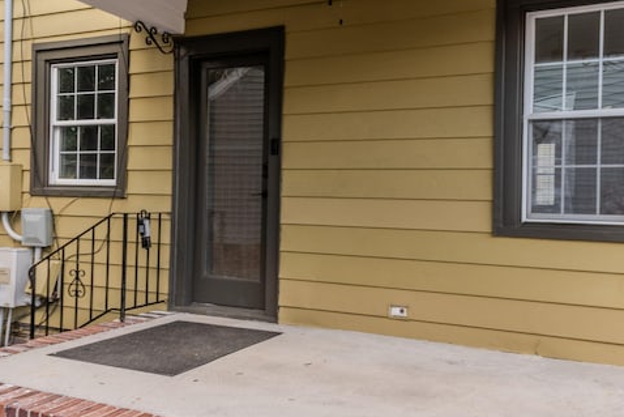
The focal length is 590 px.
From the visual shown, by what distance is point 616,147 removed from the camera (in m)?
3.29

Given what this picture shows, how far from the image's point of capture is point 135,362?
122 inches

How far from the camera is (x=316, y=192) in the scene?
159 inches

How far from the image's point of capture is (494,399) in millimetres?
2639

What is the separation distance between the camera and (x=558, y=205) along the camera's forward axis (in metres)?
3.43

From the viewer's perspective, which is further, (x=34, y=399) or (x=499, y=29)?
(x=499, y=29)

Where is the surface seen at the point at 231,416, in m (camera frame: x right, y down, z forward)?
(-0.32, 0.84, 2.36)

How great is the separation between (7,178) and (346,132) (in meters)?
3.09

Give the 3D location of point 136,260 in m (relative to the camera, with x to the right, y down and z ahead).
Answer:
(-1.38, 0.41, 4.61)

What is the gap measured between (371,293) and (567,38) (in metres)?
1.94

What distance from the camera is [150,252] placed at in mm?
4615

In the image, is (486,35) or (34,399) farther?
(486,35)

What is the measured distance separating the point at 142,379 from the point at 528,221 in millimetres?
2311

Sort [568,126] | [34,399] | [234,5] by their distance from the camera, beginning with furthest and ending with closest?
[234,5]
[568,126]
[34,399]

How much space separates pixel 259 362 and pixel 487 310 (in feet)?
4.64

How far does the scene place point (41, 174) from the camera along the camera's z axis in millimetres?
5053

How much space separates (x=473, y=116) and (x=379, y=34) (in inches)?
33.1

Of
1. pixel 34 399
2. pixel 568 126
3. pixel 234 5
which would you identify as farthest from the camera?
pixel 234 5

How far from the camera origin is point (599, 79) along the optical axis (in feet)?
10.9

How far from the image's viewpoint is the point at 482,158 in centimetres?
354

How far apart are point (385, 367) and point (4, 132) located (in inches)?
159

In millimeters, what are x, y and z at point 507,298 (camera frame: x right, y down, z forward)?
(1161, 536, 3487)

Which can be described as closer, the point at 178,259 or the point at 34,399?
the point at 34,399
